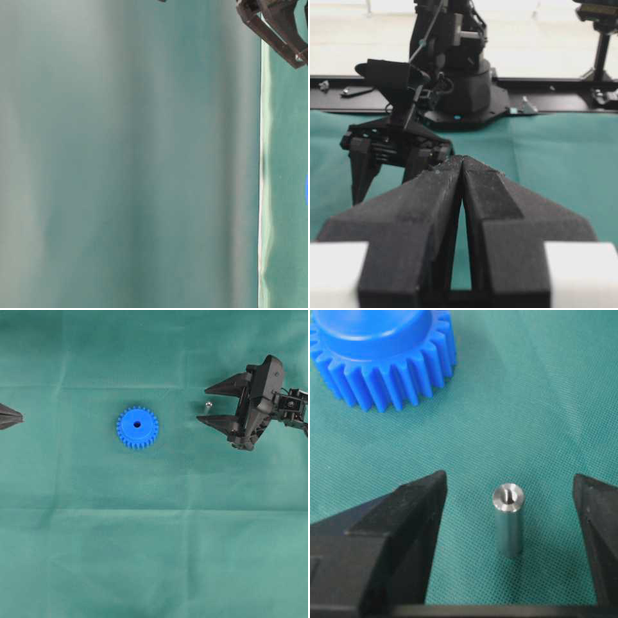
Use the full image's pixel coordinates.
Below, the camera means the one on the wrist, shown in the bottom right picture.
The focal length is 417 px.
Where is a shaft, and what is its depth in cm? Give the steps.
Location: (508, 525)
Opposite edges: (495, 520), (522, 520)
Apparent size = 522 - 495 = 27 px
Actual size ≈ 1.1 cm
Depth = focal length × actual size / apparent size = 417 × 1.1 / 27 = 17.0 cm
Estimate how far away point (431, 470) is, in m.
0.213
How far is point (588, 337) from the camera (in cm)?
26.3
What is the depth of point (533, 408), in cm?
23.3
